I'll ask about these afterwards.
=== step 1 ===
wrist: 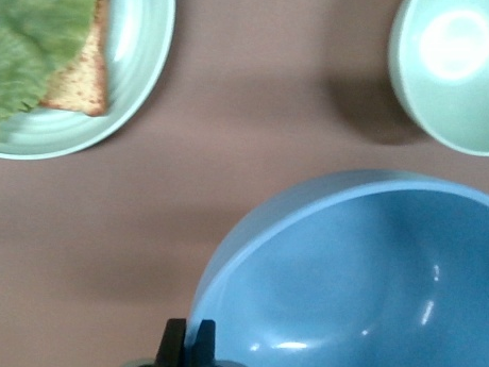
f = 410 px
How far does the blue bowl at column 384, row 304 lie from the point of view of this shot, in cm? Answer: 19.6cm
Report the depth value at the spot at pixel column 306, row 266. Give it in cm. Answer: 19.0cm
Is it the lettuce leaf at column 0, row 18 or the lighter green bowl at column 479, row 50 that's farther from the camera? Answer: the lighter green bowl
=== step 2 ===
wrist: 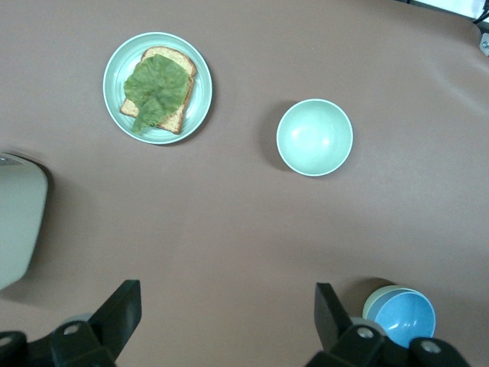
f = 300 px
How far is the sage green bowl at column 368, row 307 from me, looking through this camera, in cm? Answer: 56.5cm
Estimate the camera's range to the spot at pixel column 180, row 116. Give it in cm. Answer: 54.4cm
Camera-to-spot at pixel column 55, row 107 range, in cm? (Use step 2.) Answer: 56.3cm
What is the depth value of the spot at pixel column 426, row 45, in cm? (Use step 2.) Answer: 55.8cm
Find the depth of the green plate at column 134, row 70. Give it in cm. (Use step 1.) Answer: 27.0cm
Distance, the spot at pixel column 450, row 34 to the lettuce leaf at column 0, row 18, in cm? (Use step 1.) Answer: 28.5cm
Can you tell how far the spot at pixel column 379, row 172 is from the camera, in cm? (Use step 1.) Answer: 14.2cm
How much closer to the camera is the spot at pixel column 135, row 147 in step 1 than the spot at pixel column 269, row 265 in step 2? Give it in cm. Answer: 30.5cm
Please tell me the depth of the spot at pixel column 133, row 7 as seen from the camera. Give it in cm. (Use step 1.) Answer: 26.5cm
